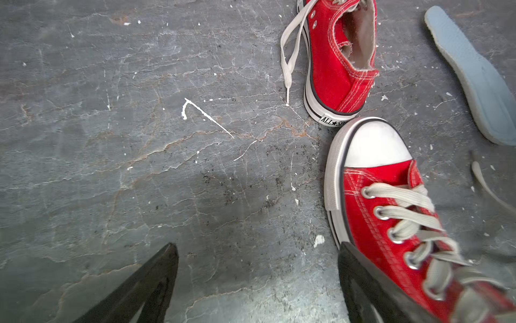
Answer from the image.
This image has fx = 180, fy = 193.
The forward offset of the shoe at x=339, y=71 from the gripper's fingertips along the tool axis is 4.7 inches.
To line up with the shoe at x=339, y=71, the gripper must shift right.
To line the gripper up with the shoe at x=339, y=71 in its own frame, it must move 3.0 inches up.
